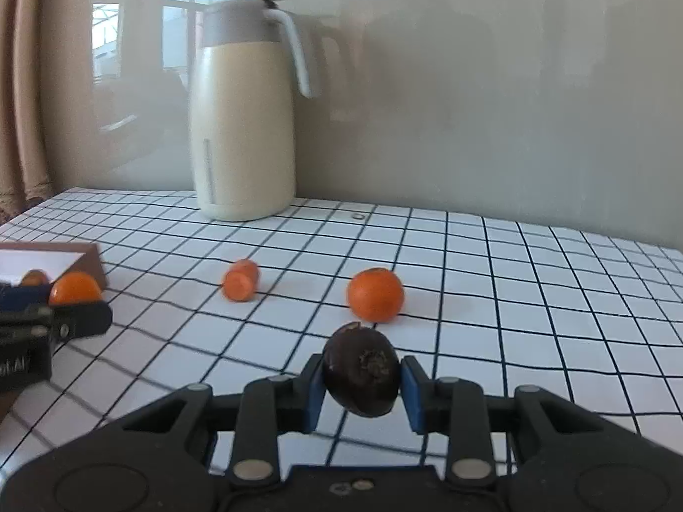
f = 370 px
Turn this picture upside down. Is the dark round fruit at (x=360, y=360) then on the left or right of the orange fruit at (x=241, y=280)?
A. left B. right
A. left

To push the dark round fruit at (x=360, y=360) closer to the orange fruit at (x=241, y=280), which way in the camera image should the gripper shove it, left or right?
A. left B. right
A. left

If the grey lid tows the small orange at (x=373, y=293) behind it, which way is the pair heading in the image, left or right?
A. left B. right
A. left

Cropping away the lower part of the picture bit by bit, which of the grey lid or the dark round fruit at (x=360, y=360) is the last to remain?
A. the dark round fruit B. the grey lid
B. the grey lid

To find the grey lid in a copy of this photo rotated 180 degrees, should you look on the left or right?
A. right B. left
A. right

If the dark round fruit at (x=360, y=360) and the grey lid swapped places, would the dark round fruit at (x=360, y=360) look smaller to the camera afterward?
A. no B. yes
B. yes

